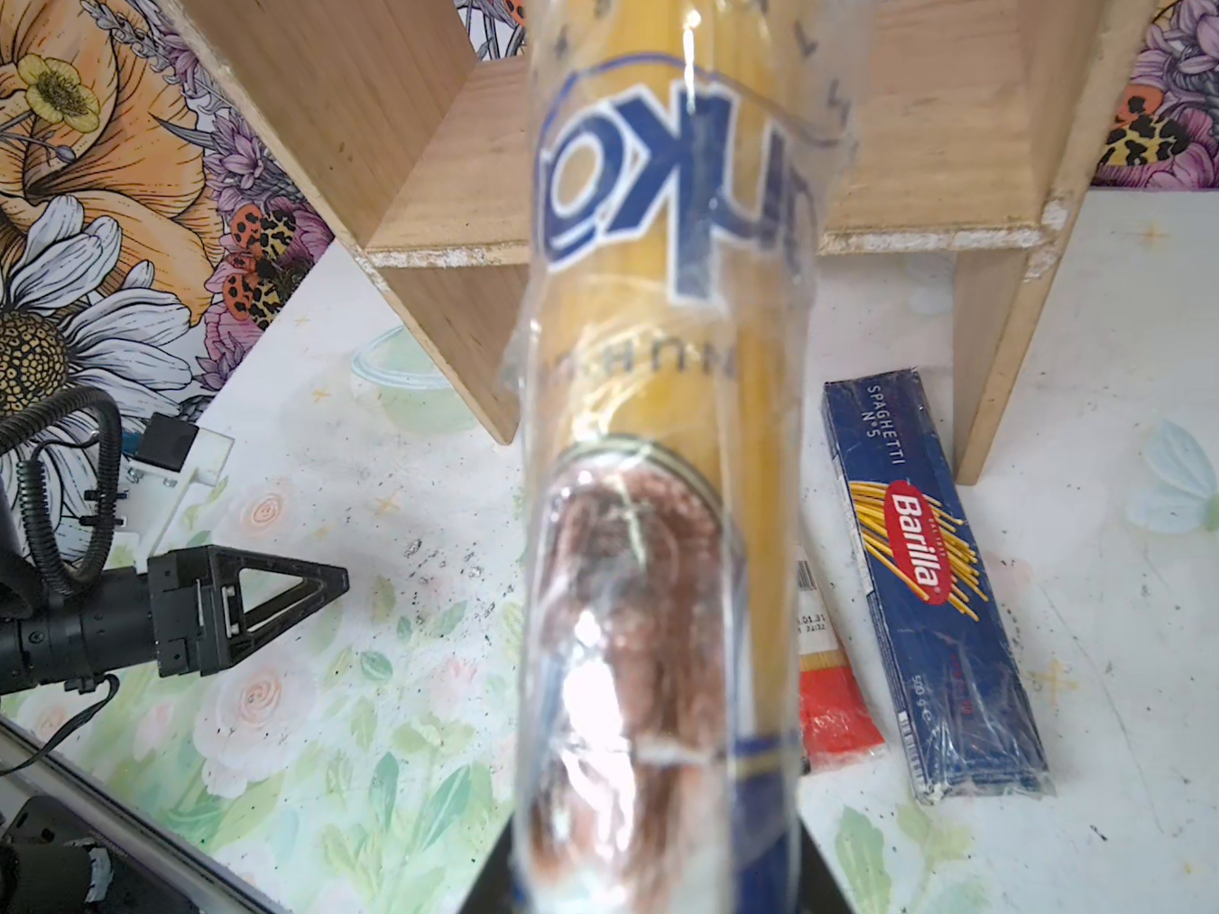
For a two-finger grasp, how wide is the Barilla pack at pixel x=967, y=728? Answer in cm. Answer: Approx. 7.2 cm
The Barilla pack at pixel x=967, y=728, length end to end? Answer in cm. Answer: Approx. 26.3 cm
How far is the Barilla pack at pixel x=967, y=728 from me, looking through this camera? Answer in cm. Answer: Approx. 32.9 cm
